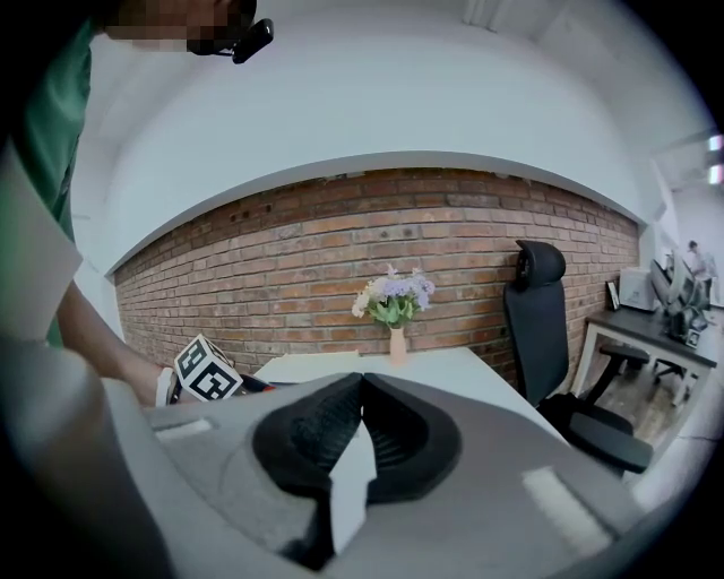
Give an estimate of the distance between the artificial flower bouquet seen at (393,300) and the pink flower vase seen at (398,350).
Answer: 18.0 cm.
